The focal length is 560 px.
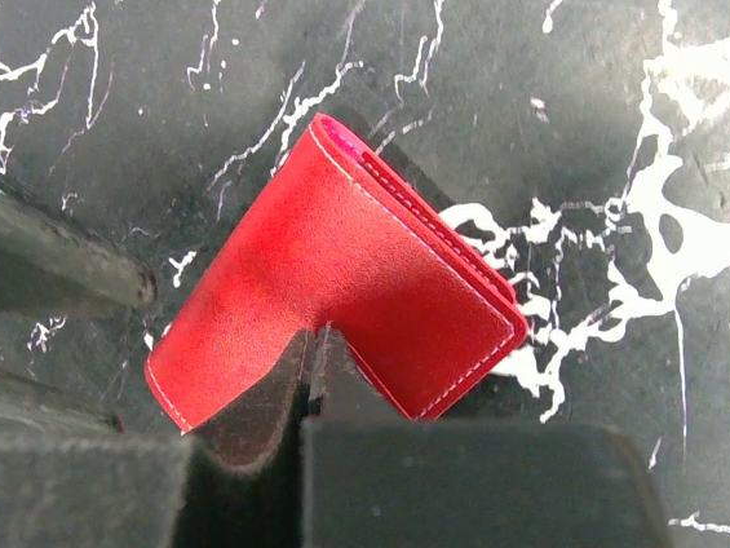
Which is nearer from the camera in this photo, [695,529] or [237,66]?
[695,529]

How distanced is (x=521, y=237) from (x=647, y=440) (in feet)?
0.193

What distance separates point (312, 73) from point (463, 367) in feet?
0.301

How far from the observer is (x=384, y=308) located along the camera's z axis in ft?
0.477

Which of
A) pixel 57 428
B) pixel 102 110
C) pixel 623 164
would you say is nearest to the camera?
pixel 57 428

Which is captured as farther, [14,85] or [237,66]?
[14,85]

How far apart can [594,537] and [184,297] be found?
18.1 centimetres

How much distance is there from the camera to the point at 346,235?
0.145 m

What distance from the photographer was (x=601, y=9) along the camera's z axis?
12.7 centimetres

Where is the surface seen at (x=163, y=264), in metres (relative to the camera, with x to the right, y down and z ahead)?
(-0.071, -0.003, 0.195)

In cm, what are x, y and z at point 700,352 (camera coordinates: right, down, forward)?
(7.8, 1.8, 13.2)

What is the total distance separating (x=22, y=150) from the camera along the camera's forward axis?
0.215 meters

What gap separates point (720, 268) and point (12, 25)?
0.803ft

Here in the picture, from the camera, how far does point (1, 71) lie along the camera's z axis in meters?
0.212

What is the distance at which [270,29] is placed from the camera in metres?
0.162

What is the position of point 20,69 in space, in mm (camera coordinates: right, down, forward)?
(-132, -78, 208)

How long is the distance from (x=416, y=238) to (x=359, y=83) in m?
0.048

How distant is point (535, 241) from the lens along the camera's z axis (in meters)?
0.143

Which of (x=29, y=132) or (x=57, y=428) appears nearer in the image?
(x=57, y=428)

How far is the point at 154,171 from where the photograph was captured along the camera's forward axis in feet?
0.622

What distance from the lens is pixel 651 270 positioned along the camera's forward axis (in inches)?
5.23

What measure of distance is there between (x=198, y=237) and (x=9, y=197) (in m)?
0.078

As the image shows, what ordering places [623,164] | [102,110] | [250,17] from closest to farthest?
[623,164] → [250,17] → [102,110]
